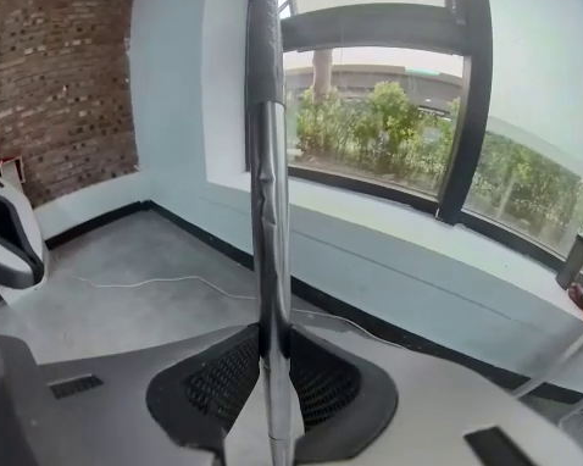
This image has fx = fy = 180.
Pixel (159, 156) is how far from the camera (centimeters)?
Maybe 96.5 centimeters.
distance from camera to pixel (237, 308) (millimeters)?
645 millimeters, roughly.
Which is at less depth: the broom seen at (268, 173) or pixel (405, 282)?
The broom seen at (268, 173) is nearer the lens.
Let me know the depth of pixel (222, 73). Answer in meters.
0.611 meters from the camera.
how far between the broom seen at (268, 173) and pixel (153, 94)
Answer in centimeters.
It comes to 131.7 centimeters.
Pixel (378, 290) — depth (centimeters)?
51.5 centimeters.
